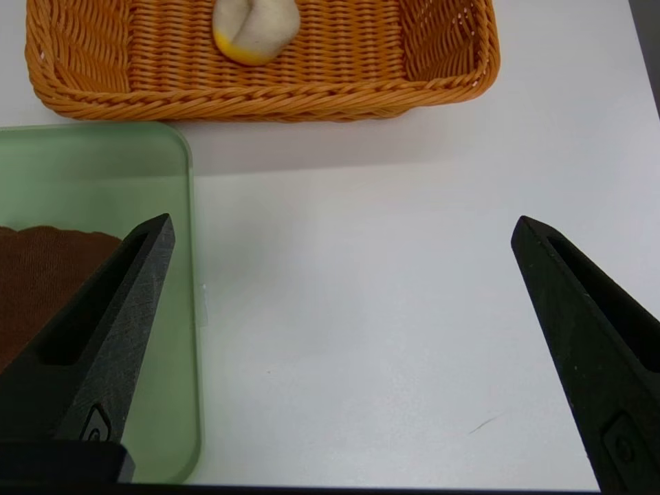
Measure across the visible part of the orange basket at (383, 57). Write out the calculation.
True size ≈ 29.2 cm
Edge pixels: (26, 60), (499, 60)
Size in pixels = 499 - 26 = 473 px
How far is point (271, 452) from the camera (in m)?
0.310
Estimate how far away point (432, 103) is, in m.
0.281
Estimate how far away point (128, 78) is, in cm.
34.3
